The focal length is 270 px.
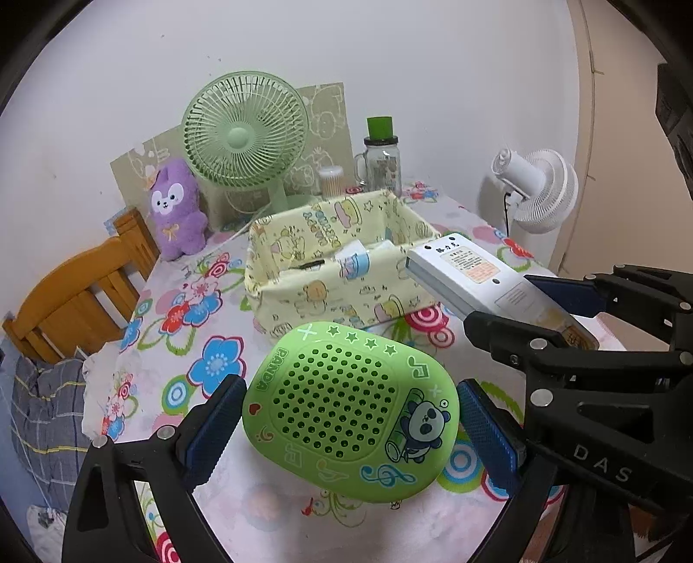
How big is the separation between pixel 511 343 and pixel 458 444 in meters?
0.149

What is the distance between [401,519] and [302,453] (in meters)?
0.141

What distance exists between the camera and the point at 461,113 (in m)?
0.580

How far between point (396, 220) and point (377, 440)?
292 mm

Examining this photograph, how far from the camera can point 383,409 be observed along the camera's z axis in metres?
0.103

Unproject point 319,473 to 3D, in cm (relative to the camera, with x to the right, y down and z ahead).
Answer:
(-1.1, 6.5, 8.6)

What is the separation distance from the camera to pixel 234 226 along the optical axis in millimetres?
573

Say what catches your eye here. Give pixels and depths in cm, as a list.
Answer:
- green panda speaker [349,412]: 10.2 cm

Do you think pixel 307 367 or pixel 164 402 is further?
pixel 164 402

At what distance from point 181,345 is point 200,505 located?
8.75 inches

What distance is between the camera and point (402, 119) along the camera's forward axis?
565 mm

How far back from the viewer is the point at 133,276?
0.569 meters

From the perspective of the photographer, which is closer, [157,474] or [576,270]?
[157,474]

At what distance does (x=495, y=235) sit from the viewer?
1.343 feet

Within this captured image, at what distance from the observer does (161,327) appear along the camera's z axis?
35.1 centimetres

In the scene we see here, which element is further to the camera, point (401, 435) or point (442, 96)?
point (442, 96)

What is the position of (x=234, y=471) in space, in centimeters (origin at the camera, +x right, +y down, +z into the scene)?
(-10.7, 15.7, 19.5)

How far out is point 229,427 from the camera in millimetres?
91
